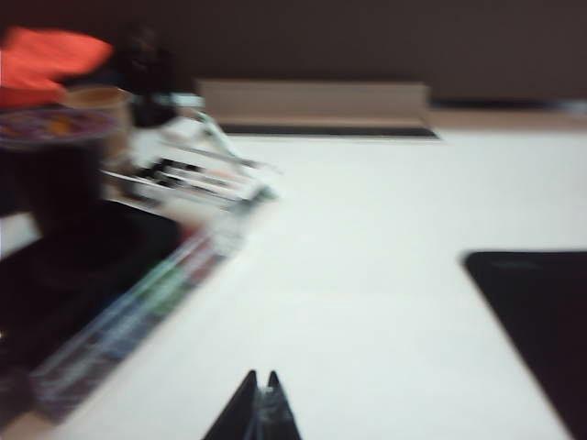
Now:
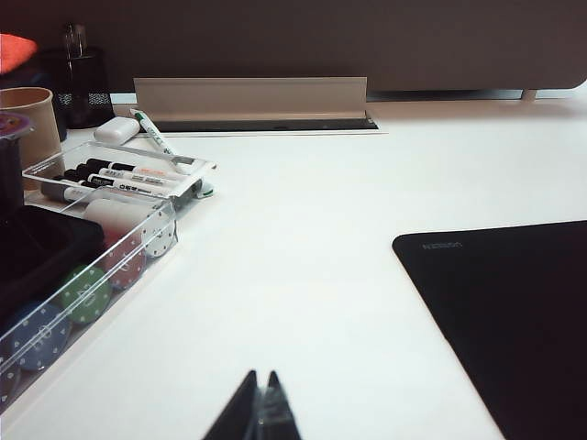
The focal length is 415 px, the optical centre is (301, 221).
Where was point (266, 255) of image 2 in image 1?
[329, 262]
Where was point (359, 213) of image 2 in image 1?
[423, 225]
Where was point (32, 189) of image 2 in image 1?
[109, 185]
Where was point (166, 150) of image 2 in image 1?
[232, 154]
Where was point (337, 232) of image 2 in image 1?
[400, 243]
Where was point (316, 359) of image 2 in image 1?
[383, 373]
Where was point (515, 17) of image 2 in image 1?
out of view
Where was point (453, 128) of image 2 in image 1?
[522, 141]
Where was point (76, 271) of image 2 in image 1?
[155, 266]
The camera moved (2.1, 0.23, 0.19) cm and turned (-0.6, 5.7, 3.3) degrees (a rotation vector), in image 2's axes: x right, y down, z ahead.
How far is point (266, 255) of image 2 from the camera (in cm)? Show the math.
In image 1: (329, 262)
Lens distortion: small
Corrected for the turn = (329, 262) rotated by (0.6, -5.7, -3.3) degrees = (290, 257)
Shift in x = 290 − 266 = 24 px
Pixels from centre = 290 − 301 = -11 px
Depth = (focal length × move right − pixels from centre × move ahead) / shift = (415 × 2.1 − (-11) × 0.19) / 24 = (871.5 − (-2.09)) / 24 = 873.59 / 24 = 36.4 cm
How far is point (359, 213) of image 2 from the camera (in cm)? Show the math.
In image 1: (423, 225)
Lens distortion: small
Corrected for the turn = (423, 225) rotated by (0.6, -5.7, -3.3) degrees = (379, 215)
Shift in x = 379 − 359 = 20 px
Pixels from centre = 379 − 301 = 78 px
Depth = (focal length × move right − pixels from centre × move ahead) / shift = (415 × 2.1 − 78 × 0.19) / 20 = (871.5 − 14.82) / 20 = 856.68 / 20 = 42.8 cm
